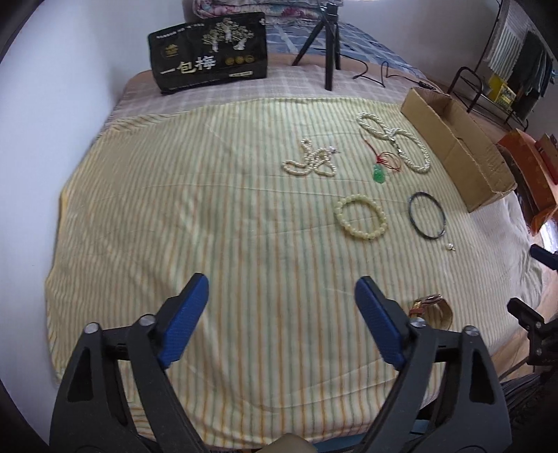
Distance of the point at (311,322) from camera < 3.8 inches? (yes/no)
no
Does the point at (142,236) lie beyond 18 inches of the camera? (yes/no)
no
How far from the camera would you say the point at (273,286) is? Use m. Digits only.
0.196
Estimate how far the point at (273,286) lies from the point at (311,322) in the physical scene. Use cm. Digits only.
5.0
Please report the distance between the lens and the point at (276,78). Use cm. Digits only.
37.9
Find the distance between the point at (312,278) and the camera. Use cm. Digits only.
20.1
